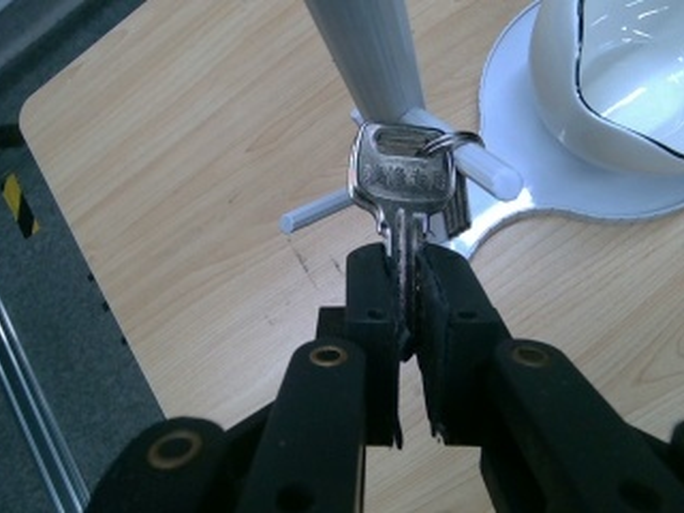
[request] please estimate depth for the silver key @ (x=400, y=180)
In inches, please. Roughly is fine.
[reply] Its depth is about 4in.
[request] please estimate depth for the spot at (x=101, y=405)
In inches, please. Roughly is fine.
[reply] Its depth is about 42in.
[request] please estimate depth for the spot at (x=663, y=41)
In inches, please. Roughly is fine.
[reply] Its depth is about 11in.
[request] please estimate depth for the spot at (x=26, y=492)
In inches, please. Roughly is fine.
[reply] Its depth is about 42in.
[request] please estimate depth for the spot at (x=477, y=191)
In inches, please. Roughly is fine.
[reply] Its depth is about 12in.
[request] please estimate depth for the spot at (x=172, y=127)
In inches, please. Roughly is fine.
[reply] Its depth is about 15in.
